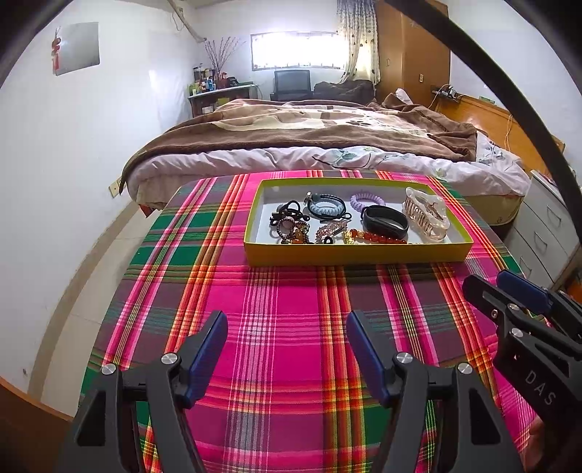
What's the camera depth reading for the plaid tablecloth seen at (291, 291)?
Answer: 21.8 centimeters
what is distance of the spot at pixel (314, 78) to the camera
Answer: 208.2 centimeters
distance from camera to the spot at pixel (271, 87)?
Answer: 217.6 centimeters
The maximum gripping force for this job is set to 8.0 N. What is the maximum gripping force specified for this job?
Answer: 8.0 N
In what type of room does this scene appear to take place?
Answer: A bedroom
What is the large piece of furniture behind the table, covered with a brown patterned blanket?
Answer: It is a bed.
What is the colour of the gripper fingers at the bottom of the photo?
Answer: Black
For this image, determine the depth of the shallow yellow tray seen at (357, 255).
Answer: 22.3 centimeters
